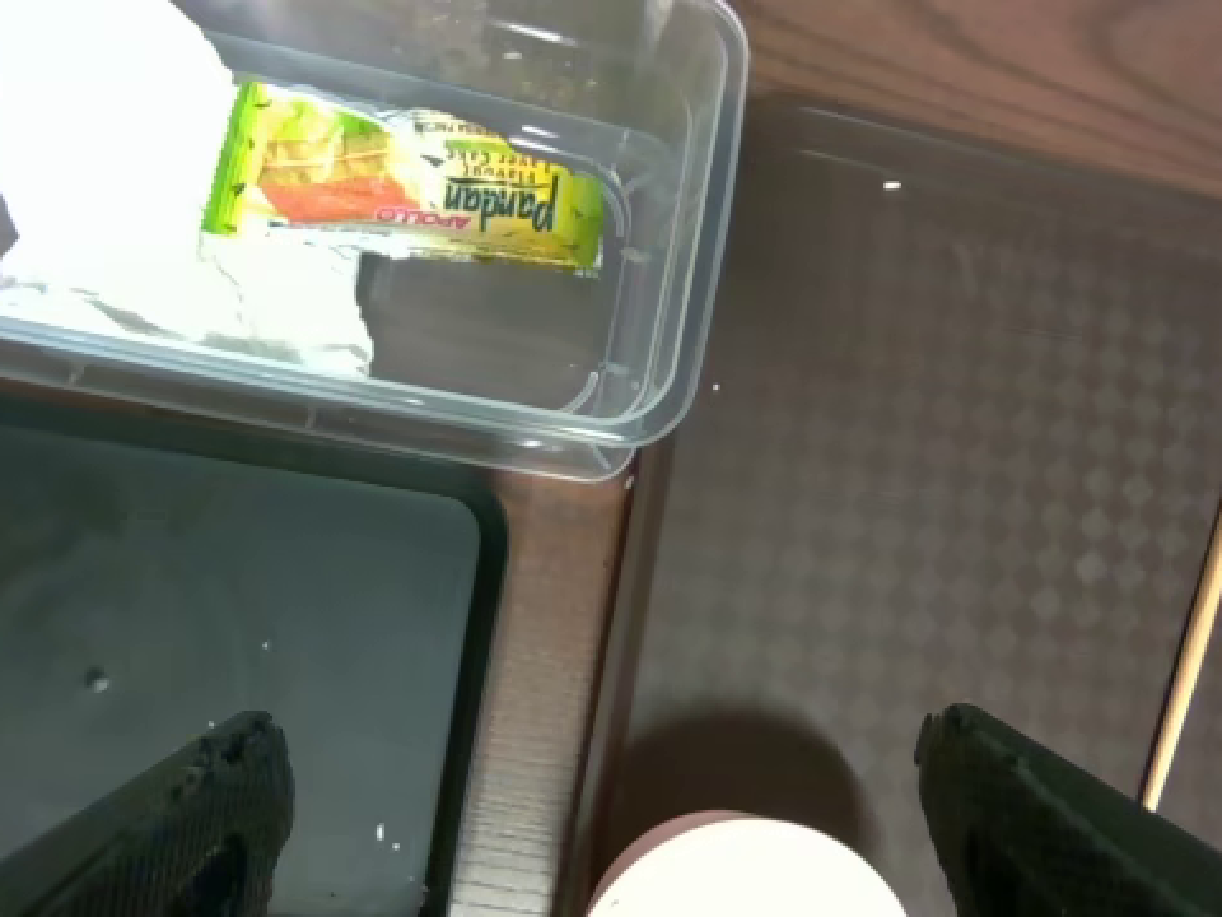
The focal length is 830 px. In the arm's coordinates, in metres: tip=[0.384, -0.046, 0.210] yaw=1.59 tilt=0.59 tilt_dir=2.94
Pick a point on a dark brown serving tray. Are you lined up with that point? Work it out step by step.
Dark brown serving tray: at (935, 480)
Spot straight below the gripper: (511, 620)
Gap right in the picture ≈ 0.170 m
Gap up in the picture ≈ 0.056 m
Picture right, in the arm's axes = (cos(yaw), sin(yaw)) = (cos(1.59), sin(1.59)) = (-0.019, 1.000)
Picture up, in the arm's axes = (-sin(yaw), cos(yaw)) = (-1.000, -0.019)
Move = gap right * picture right + gap up * picture up = 0.170 * (-0.019, 1.000) + 0.056 * (-1.000, -0.019) = (-0.059, 0.169) m
New position = tip + move = (0.384, -0.046) + (-0.059, 0.169) = (0.325, 0.123) m
Distance to move = sqrt((-0.059)^2 + 0.169^2) = 0.179 m
Lined up (within 0.02 m)? 0.179 >= 0.02, so no
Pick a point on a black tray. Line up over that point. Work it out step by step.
Black tray: at (189, 574)
Spot straight below the gripper: (511, 620)
Gap right in the picture ≈ -0.116 m
Gap up in the picture ≈ 0.016 m
Picture right, in the arm's axes = (cos(yaw), sin(yaw)) = (cos(1.59), sin(1.59)) = (-0.019, 1.000)
Picture up, in the arm's axes = (-sin(yaw), cos(yaw)) = (-1.000, -0.019)
Move = gap right * picture right + gap up * picture up = -0.116 * (-0.019, 1.000) + 0.016 * (-1.000, -0.019) = (-0.014, -0.116) m
New position = tip + move = (0.384, -0.046) + (-0.014, -0.116) = (0.370, -0.162) m
Distance to move = sqrt((-0.014)^2 + (-0.116)^2) = 0.117 m
Lined up to begin with (within 0.02 m)? 0.117 >= 0.02, so no
